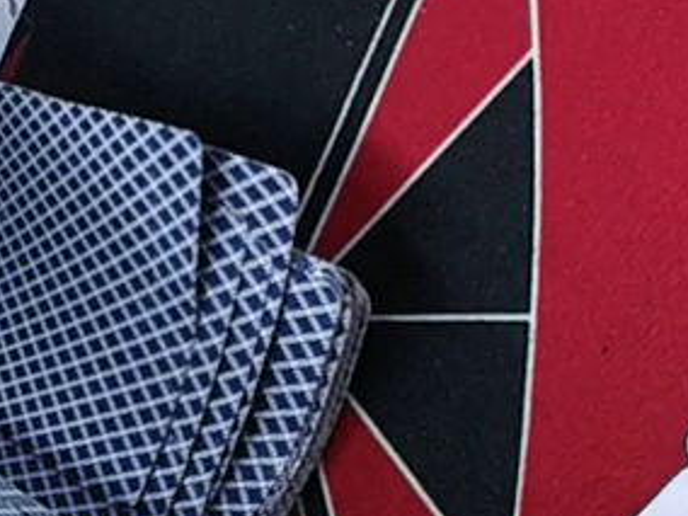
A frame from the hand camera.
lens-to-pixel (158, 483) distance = 0.121 m
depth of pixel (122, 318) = 0.126 m
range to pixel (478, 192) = 0.127 m
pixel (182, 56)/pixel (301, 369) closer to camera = Pixel (301, 369)
